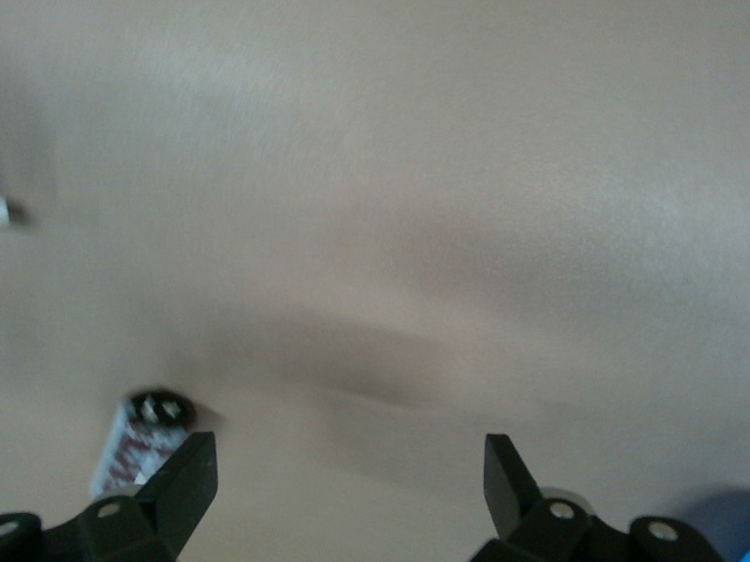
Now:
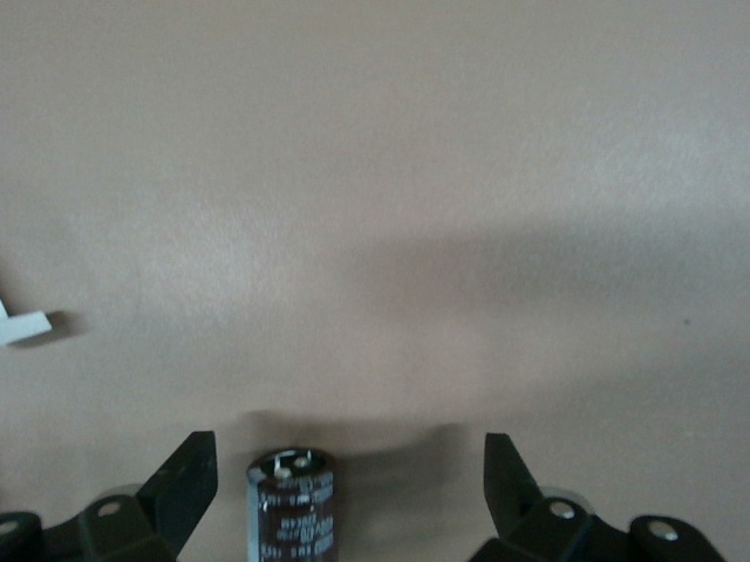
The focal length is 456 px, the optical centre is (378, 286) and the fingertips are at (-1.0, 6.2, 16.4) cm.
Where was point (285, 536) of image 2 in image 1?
[129, 459]
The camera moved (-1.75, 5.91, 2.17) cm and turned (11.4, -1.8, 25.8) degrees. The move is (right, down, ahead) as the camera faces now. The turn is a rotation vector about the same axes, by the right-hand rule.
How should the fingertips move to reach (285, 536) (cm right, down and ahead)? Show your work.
Match in image 1: (129, 459)
Lens distortion: small
With the camera's turn undone = (129, 459) rotated by (-11.4, 1.8, -25.8) degrees = (249, 670)
Parallax in y = 670 − 536 = 134 px
Pixels from centre = 670 − 286 = 384 px
Depth = (focal length × move down − pixels from centre × move ahead) / parallax = (456 × 5.91 − 384 × 2.17) / 134 = (2694.96 − 833.28) / 134 = 1861.68 / 134 = 13.9 cm
Right of the camera = (x − centre x) × depth / focal length = (285 − 378) × 13.9 / 456 = -2.8 cm
Down from the camera = (y − centre y) × depth / focal length = (536 − 286) × 13.9 / 456 = 7.6 cm
Offset = (right, down, depth) − fingertips = (-2.8, 7.6, 13.9) − (-1.0, 6.2, 16.4) = (-1.8, 1.4, -2.5) cm
Between the fingers? maybe
